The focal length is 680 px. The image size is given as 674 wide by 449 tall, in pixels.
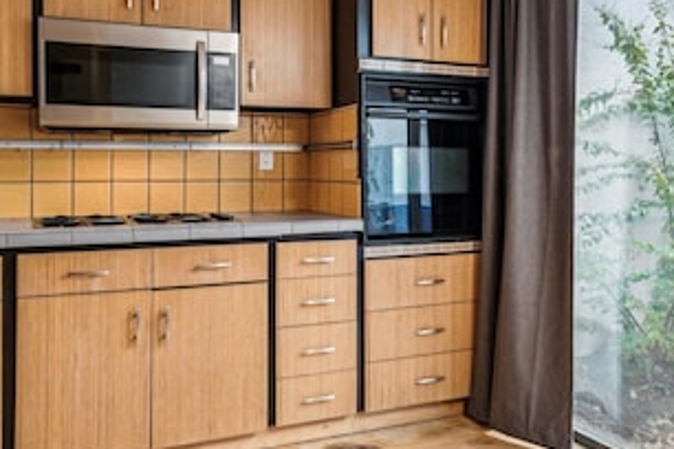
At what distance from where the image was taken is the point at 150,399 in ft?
8.95

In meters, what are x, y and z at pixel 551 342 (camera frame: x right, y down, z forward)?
(0.92, 0.49, 2.90)

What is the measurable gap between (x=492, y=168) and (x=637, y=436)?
1.29 meters

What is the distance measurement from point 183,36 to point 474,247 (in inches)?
64.9

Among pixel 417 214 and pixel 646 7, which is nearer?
pixel 646 7

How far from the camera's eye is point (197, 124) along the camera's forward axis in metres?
2.95

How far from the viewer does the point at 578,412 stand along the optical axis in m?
3.06

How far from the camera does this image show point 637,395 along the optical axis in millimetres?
2772

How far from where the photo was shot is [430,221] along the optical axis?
323 cm

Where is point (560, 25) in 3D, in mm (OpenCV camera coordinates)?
(946, -844, 2788)

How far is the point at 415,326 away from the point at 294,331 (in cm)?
59

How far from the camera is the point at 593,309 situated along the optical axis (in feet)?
9.72

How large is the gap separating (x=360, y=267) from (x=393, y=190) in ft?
1.27

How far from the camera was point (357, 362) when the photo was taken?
3085mm

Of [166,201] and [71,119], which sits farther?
[166,201]

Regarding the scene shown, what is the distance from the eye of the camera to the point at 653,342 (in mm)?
2684

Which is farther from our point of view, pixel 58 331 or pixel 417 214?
pixel 417 214

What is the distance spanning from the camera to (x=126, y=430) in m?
2.70

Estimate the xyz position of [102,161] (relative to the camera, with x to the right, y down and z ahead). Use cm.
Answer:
(-106, -29, 314)

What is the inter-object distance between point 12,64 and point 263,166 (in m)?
1.20

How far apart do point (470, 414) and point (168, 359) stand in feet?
4.81
